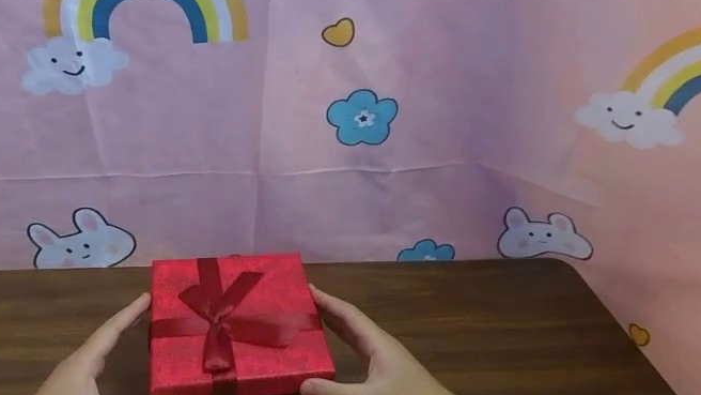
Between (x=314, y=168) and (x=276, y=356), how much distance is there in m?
0.264

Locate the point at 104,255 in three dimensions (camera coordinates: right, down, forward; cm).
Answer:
(-31.6, 8.3, 62.8)

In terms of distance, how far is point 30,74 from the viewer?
46.2cm

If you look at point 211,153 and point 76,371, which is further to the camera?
point 211,153

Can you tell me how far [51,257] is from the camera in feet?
1.997

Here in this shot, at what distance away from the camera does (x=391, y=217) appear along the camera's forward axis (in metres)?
0.707

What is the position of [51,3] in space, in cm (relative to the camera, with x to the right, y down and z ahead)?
(-26.9, -19.5, 42.5)

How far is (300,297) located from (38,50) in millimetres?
362

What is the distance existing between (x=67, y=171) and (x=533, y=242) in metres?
0.644

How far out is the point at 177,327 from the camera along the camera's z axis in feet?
1.390

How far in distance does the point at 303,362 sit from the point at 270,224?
0.823 feet

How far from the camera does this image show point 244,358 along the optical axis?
415 mm

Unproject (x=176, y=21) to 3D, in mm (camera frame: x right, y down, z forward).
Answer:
(-166, -187, 469)

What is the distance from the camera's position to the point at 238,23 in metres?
0.478

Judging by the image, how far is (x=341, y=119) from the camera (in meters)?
0.591

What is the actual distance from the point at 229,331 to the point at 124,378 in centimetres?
15.1

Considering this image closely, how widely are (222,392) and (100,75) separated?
35.0cm

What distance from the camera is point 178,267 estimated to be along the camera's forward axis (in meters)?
0.485

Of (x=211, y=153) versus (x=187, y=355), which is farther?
(x=211, y=153)

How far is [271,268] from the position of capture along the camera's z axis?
1.677 ft
